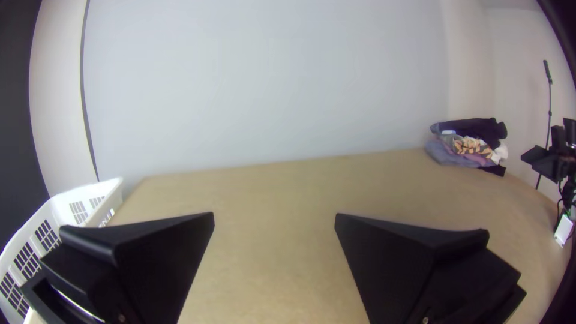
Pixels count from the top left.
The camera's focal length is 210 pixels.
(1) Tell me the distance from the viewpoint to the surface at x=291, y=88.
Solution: 70.9 centimetres.
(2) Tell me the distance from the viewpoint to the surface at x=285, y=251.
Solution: 26.3 centimetres.
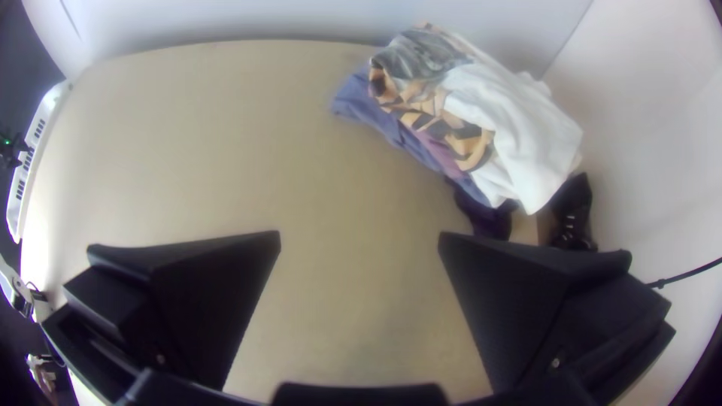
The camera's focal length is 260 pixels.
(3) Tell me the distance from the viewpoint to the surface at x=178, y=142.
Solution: 33.2 centimetres.
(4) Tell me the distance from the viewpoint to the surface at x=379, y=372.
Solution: 23.8 centimetres.
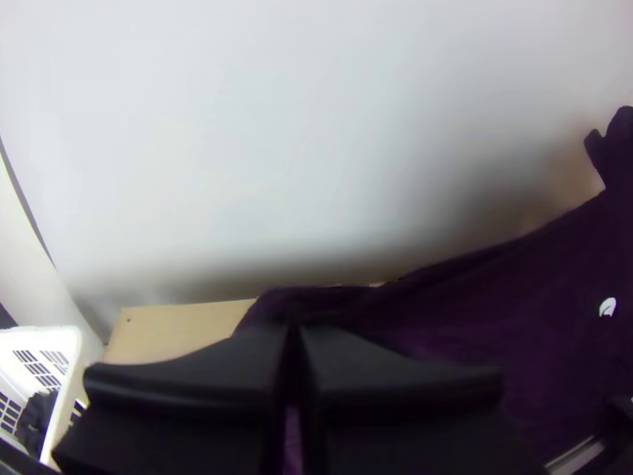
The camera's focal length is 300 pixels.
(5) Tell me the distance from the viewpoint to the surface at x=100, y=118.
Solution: 43.0 centimetres.
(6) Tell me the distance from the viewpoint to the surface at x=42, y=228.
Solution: 54.4 centimetres.
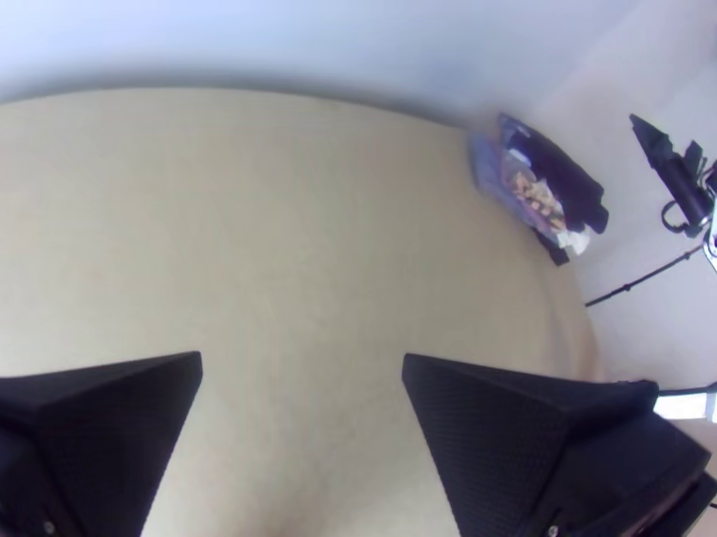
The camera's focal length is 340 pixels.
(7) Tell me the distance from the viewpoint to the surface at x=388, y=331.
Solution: 40.0 centimetres.
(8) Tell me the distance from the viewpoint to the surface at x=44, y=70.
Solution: 35.9 centimetres.
